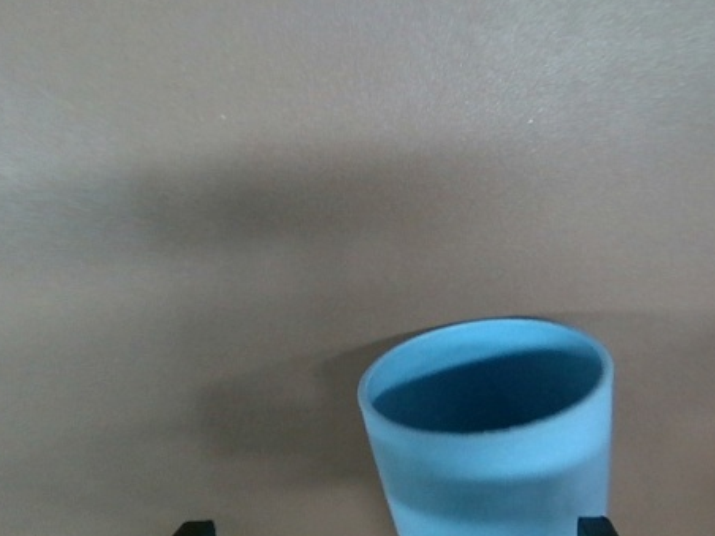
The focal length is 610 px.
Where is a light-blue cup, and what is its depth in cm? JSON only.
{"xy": [486, 413], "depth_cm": 22.8}
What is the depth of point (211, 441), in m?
0.23
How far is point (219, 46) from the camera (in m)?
0.19
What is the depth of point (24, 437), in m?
0.23
